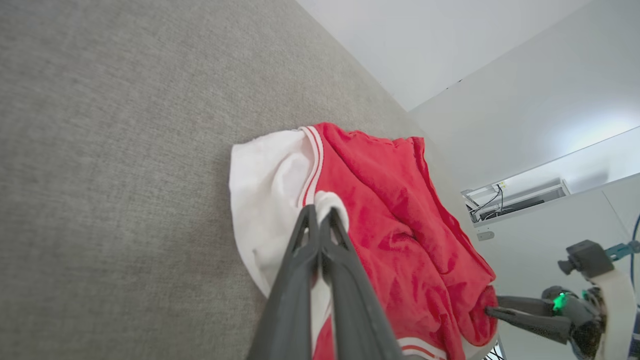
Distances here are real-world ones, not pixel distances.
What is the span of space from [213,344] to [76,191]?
9.4 cm

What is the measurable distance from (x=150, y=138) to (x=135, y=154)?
12 millimetres

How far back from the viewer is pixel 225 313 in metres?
0.131

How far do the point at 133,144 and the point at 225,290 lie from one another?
8.6cm

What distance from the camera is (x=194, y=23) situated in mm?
170

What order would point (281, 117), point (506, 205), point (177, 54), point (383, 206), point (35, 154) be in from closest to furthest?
point (35, 154)
point (177, 54)
point (281, 117)
point (383, 206)
point (506, 205)

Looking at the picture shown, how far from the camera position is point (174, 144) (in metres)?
0.134

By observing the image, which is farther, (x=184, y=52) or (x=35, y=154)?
(x=184, y=52)

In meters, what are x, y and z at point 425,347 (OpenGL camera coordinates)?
(0.097, -0.154, -0.232)

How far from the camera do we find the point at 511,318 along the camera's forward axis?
311 mm

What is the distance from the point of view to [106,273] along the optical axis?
0.336 feet

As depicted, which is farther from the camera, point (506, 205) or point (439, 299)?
point (506, 205)

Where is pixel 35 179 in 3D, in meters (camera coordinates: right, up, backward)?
(-0.112, 0.000, -0.094)

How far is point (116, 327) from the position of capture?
10.1 cm

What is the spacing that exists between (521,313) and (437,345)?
153 mm

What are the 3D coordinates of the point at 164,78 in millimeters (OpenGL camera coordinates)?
(-89, 58, -142)

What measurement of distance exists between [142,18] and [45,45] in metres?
0.055

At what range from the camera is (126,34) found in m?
0.136

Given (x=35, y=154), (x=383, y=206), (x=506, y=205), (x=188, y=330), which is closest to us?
(x=35, y=154)

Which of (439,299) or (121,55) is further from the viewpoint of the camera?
(439,299)

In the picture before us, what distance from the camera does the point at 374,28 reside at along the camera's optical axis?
0.560 meters

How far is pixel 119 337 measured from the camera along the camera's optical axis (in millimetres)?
100

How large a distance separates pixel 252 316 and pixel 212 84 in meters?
0.142
